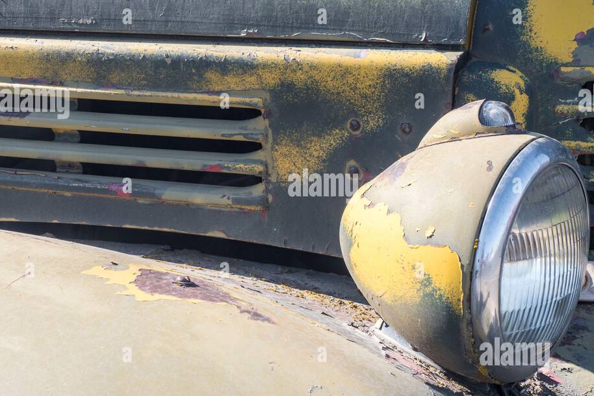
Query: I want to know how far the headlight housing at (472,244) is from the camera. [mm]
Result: Roughly 1087 millimetres
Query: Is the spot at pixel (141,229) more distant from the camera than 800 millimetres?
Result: Yep
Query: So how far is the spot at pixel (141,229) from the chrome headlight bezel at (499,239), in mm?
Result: Roughly 588 millimetres
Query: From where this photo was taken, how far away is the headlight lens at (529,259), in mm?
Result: Roughly 1111 millimetres
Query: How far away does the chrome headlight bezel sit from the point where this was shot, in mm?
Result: Roughly 1084 millimetres
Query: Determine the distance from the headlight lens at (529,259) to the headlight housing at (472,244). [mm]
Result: Roughly 56 millimetres
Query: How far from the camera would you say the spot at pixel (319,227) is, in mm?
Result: Roughly 1450 millimetres
